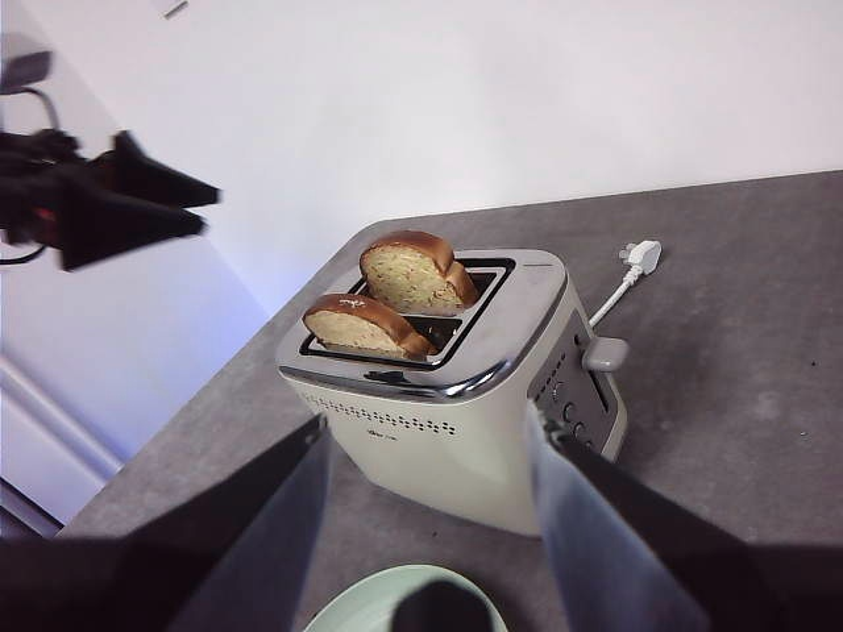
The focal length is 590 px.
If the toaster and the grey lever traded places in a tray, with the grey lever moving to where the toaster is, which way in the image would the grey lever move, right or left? left
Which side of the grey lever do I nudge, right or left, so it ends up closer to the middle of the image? right
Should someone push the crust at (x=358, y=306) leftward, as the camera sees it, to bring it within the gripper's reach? no
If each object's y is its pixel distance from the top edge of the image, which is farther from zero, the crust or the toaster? the toaster
